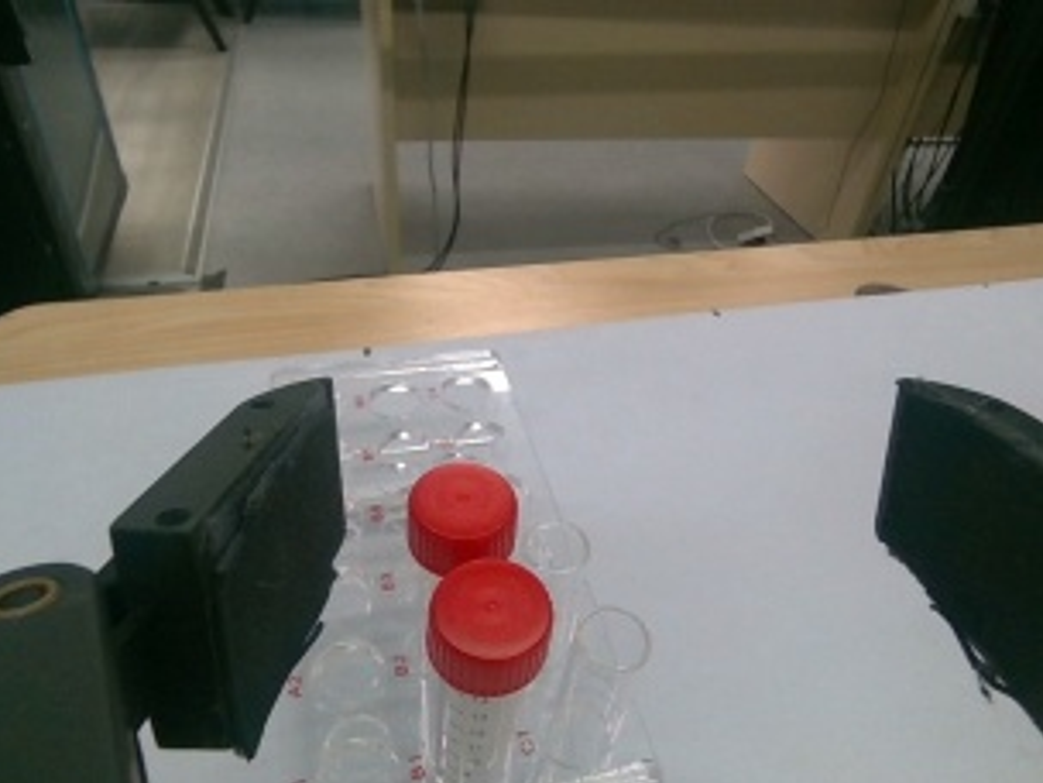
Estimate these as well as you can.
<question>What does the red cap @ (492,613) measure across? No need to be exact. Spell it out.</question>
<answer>Two centimetres.</answer>
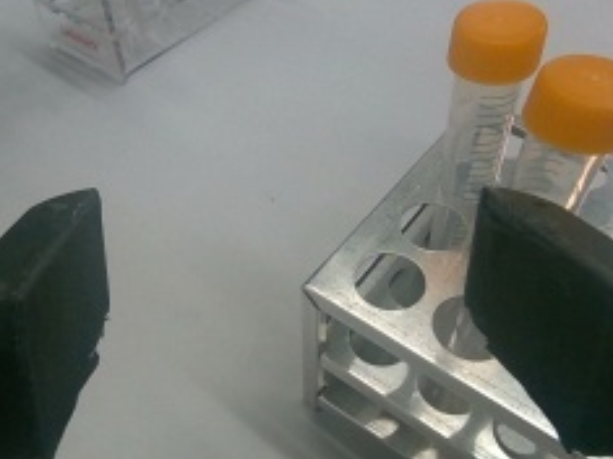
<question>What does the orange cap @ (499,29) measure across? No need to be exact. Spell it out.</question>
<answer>Two centimetres.</answer>
